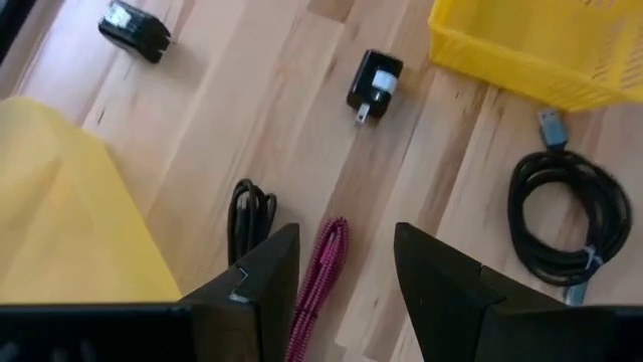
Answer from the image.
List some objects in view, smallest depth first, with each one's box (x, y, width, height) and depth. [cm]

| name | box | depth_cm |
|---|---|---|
| black coiled cable | [227, 179, 50, 86] | 24.3 |
| black power adapter | [347, 49, 57, 77] | 24.5 |
| black coiled cable | [507, 150, 125, 137] | 24.6 |
| pink braided cable | [286, 217, 63, 145] | 24.9 |
| black power adapter | [98, 1, 74, 62] | 26.0 |
| yellow plastic basket | [429, 0, 214, 111] | 27.6 |

